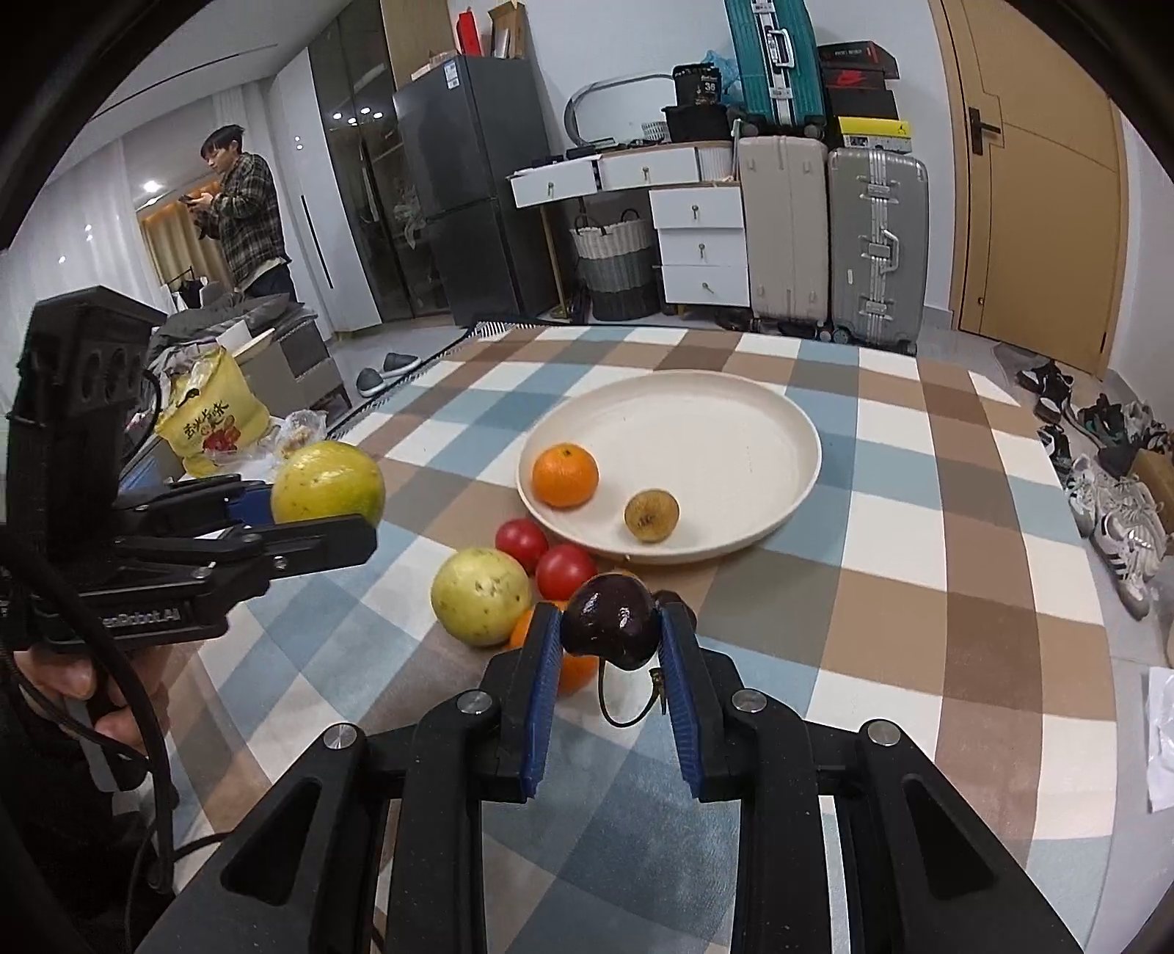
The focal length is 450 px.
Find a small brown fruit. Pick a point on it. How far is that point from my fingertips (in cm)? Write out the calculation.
Where the fingertips would meet: at (612, 632), depth ≈ 12.9 cm
Small brown fruit: at (651, 514), depth ≈ 26.1 cm
Ahead = object depth − fingertip depth = 26.1 − 12.9 = 13.2 cm
Right of the fingertips ≈ 2.4 cm
Down from the fingertips ≈ -3.3 cm
Total distance = √(ahead² + right² + down²) = √(13.2² + 2.4² + (-3.3)²) = 13.8 cm
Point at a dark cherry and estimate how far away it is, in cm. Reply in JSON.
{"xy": [611, 621], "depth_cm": 11.9}
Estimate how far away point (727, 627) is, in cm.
22.7
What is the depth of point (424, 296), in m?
2.988
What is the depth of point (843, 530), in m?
0.259
